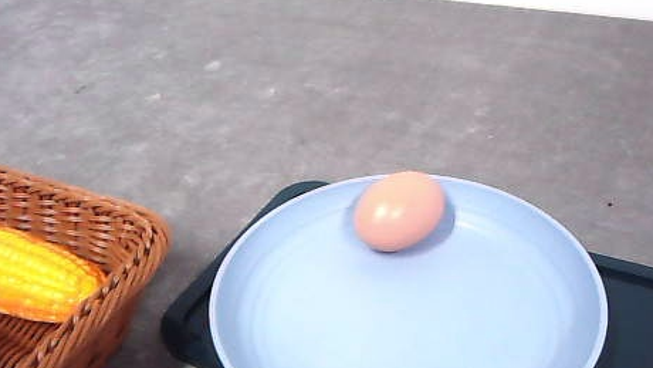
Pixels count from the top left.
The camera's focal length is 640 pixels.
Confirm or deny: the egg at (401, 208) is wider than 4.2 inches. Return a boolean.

false

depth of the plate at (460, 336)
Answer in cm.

33 centimetres

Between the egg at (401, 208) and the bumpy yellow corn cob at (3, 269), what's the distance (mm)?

213 millimetres

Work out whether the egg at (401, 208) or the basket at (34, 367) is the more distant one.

the egg

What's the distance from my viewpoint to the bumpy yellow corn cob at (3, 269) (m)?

0.33 metres

